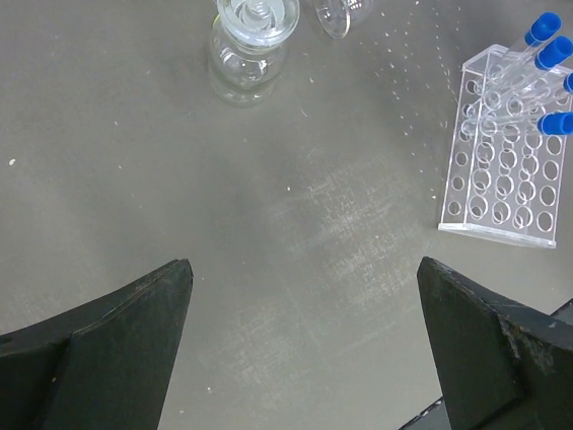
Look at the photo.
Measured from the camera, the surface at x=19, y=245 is 24.0 cm away.
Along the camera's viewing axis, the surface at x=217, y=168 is 26.4 cm out.
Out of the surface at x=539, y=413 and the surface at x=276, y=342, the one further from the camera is the surface at x=276, y=342.
